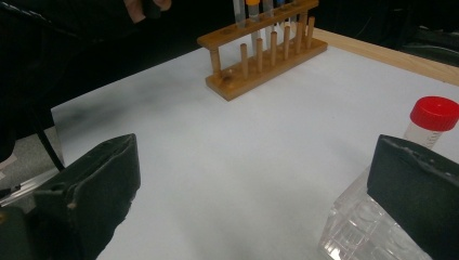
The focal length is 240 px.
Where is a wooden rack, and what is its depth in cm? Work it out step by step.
Position in the image: (233, 80)
Edge pixels: (254, 23), (275, 76)
Span in pixels = √((275 - 254)² + (76 - 23)²) = 57 px
True span ≈ 9.2 cm
Distance from the camera = focal length · true span / span in pixels = 240 · 9.2 / 57 = 38.7 cm
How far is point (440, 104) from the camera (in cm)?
13.3
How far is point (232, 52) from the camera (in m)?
0.50
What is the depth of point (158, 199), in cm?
25.6
